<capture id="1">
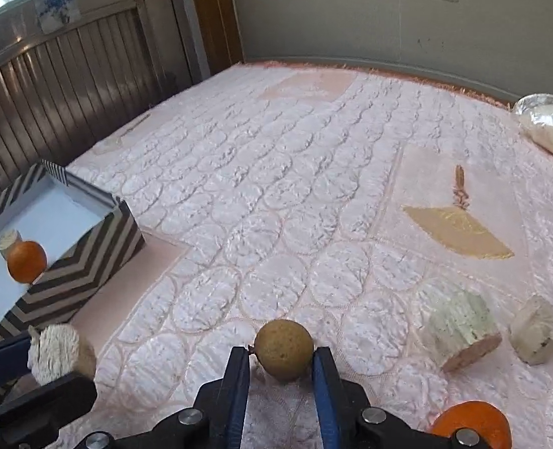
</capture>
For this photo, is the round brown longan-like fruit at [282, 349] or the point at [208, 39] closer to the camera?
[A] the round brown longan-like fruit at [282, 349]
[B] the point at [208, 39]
[A]
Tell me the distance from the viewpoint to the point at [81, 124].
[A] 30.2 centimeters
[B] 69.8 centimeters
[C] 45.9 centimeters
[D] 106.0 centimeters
[C]
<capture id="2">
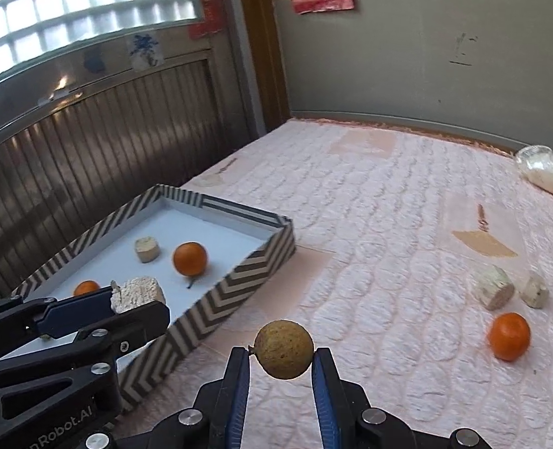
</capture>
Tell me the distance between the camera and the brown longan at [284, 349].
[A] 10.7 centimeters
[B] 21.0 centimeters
[A]
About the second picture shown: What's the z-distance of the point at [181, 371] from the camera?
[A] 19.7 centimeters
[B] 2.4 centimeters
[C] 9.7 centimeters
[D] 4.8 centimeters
[A]
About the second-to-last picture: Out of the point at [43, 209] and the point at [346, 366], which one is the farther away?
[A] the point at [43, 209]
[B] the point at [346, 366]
[A]
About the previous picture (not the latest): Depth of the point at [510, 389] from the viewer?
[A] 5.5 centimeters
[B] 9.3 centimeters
[B]
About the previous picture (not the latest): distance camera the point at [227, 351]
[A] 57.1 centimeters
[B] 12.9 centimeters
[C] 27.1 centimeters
[B]
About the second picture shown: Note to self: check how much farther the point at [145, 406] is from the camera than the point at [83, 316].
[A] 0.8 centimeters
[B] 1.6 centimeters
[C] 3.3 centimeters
[C]
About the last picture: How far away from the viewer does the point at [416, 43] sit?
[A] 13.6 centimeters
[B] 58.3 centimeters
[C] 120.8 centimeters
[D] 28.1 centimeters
[B]
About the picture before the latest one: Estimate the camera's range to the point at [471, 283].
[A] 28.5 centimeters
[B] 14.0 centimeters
[B]
